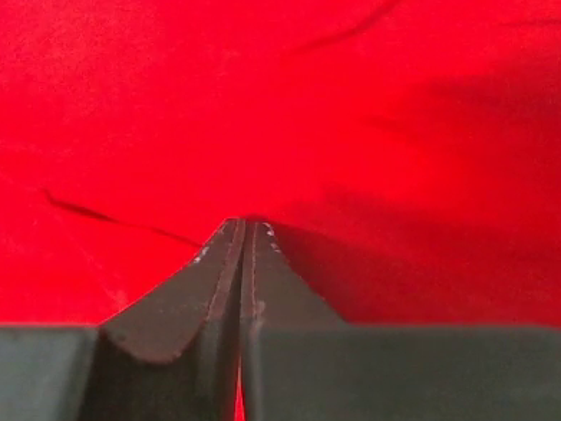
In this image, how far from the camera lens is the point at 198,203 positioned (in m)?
0.17

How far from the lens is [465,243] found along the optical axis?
0.454 ft

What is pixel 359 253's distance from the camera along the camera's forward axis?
0.15m

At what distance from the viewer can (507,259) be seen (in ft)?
0.44

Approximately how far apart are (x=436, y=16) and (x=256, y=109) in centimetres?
5.2

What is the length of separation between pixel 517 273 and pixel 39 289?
0.563 ft

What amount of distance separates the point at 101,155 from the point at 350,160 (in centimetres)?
8.2

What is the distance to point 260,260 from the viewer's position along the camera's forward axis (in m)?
0.11

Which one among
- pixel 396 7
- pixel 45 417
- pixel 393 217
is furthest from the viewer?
pixel 393 217

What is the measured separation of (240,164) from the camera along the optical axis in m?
0.16

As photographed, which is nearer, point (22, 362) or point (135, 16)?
point (22, 362)

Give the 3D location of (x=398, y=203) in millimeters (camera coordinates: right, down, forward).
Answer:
(29, -2, 142)

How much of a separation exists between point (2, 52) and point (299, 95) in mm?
101

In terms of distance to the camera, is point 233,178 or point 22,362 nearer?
point 22,362

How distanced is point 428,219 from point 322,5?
0.189 feet

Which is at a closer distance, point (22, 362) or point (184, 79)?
point (22, 362)

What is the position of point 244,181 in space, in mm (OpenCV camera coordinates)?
(-10, -8, 159)

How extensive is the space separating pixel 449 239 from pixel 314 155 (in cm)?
4.0

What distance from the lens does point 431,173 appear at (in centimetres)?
13.5

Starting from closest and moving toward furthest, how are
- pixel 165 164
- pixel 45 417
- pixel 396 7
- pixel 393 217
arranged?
pixel 45 417
pixel 396 7
pixel 393 217
pixel 165 164

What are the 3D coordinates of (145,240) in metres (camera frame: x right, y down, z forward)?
(-0.044, 0.010, 0.184)

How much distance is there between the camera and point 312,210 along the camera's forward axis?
6.02 inches

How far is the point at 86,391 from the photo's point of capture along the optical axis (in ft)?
0.12
